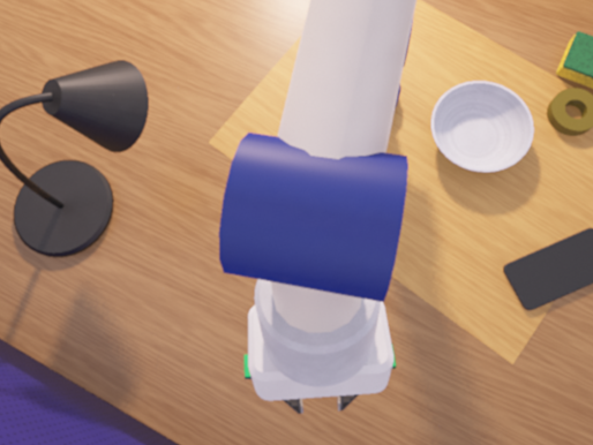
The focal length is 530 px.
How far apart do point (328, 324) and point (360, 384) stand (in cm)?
8.9

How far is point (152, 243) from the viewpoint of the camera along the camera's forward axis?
79.7cm

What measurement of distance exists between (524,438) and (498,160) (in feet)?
1.251

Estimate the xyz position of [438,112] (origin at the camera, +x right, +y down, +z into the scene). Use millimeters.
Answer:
(215, -166, 797)

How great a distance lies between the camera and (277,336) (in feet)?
0.927

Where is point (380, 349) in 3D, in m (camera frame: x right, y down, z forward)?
(0.052, 0.079, 0.333)

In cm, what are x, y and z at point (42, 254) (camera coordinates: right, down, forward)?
(-38.3, 4.8, 78.8)

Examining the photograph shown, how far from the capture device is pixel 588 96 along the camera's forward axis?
2.623 feet

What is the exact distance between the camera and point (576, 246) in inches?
29.69

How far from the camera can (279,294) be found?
266mm

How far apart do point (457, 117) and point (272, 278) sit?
67.0 cm

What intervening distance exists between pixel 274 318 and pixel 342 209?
104 mm

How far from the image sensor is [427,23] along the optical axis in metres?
0.868

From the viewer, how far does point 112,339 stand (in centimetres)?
76.3

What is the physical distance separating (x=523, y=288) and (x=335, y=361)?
1.777 ft

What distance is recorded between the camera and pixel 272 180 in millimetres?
211

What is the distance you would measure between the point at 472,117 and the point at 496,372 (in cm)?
37.7

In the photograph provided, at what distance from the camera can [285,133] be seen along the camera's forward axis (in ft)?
0.756
